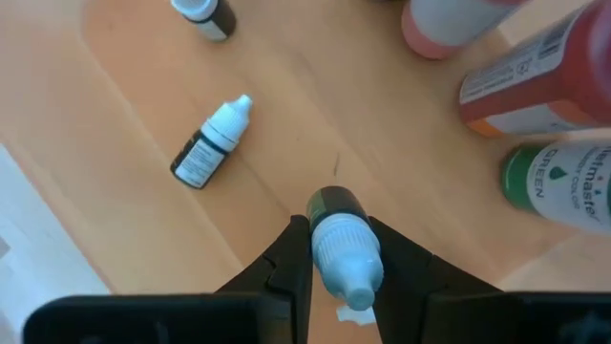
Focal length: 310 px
The tiny bottle at pixel [213, 142] would linger in the frame longest under a pan in which direction, left or right?
A. right
B. left
=> B
If I drag the tiny bottle at pixel [213, 142] straight away from the white cap at pixel [345, 240], which way does it move in the image, left or right?
A. left
B. right
=> A
